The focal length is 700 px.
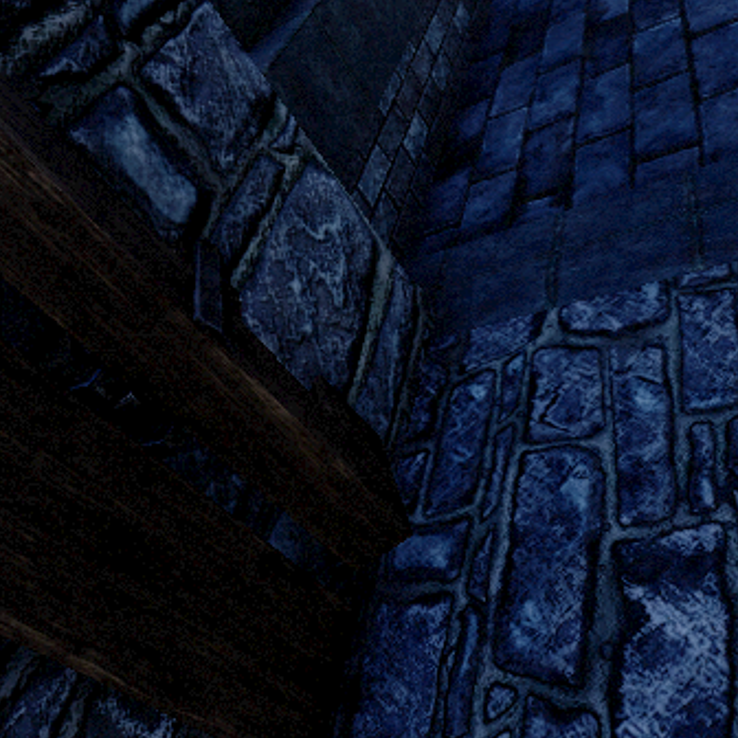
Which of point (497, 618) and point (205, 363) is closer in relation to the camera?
point (205, 363)

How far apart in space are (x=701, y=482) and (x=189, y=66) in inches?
68.3

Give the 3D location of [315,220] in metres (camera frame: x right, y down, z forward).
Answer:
(-0.16, -0.48, 2.26)

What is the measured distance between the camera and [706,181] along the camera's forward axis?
2.41 m

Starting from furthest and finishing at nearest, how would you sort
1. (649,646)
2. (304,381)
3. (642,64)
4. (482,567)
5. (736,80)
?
(642,64) > (736,80) > (304,381) > (482,567) > (649,646)

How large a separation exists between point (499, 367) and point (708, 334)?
2.32ft

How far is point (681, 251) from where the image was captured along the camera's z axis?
7.39 feet

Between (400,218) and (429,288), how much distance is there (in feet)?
1.85

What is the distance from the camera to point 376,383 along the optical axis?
2.35 m

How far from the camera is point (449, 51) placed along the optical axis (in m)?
4.32

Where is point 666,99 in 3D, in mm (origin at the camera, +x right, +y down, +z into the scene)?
(1345, -1216, 2962)

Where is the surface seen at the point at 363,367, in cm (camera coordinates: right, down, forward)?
(0, -1, 231)

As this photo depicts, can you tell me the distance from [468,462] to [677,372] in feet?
2.28

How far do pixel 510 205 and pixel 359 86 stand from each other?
92cm

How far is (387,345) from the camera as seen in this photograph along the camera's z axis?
96.7 inches

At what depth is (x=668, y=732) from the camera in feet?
4.62

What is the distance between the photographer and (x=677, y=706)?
143 centimetres

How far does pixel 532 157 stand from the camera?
3.35m

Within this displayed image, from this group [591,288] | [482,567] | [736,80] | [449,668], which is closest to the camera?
[449,668]

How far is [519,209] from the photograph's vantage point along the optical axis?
3.09 metres

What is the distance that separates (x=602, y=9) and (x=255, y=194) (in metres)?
3.14

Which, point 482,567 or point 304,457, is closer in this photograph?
point 304,457

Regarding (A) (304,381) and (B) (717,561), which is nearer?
(B) (717,561)
